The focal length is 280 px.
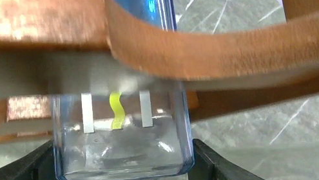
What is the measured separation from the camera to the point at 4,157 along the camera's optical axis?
10.32 inches

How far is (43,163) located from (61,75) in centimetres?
5.4

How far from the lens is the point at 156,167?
4.21 inches

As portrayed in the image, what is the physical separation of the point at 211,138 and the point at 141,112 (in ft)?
0.909

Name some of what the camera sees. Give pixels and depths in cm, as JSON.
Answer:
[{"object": "rail", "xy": [29, 21], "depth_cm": 5.0}]

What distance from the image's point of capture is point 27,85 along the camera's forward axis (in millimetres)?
67

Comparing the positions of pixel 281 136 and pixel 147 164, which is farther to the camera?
pixel 281 136

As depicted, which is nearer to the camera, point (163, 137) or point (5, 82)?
point (5, 82)

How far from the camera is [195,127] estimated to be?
1.189ft

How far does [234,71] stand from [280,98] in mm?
53

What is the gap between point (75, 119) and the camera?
106mm

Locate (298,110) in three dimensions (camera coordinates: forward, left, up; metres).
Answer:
(0.449, -0.216, -0.032)

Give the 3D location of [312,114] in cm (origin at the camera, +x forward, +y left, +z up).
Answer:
(46.1, -24.3, -3.9)

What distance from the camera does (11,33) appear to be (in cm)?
4.8

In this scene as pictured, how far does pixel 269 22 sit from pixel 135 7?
39.5 cm

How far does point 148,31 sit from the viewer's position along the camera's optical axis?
78 millimetres

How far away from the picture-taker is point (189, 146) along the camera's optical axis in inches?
4.45

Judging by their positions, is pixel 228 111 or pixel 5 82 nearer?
pixel 5 82
